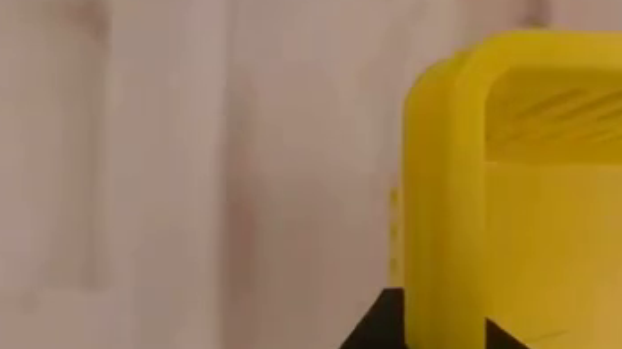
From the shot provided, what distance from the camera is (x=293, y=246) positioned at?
0.779 ft

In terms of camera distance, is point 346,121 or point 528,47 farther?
point 346,121

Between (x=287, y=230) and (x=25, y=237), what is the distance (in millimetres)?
100

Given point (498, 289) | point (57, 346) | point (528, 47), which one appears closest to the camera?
point (528, 47)

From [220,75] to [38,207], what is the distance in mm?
87

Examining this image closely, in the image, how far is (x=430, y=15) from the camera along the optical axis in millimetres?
248

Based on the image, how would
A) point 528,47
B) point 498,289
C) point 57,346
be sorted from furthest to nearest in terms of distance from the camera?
point 57,346 > point 498,289 > point 528,47

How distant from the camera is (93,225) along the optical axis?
9.17 inches

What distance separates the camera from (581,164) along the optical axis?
14.4 cm

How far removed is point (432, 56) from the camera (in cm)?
24.6

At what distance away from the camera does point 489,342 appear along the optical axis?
7.7 centimetres

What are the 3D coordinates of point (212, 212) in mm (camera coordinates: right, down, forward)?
(-39, 16, 236)

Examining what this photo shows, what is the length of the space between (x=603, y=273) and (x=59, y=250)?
19.5cm

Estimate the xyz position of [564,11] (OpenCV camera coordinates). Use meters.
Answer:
(0.113, -0.073, 0.251)

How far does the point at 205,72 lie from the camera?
0.241 meters

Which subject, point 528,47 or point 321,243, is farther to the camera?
point 321,243

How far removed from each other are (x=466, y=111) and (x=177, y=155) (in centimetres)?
18.0

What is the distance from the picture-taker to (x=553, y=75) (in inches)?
3.10

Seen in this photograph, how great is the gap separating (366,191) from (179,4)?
4.21 inches

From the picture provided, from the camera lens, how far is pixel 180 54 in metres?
0.241

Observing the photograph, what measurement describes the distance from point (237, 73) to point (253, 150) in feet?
0.105

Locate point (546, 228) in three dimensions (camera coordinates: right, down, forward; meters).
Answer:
(0.061, 0.014, 0.143)

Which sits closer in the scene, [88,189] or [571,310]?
[571,310]
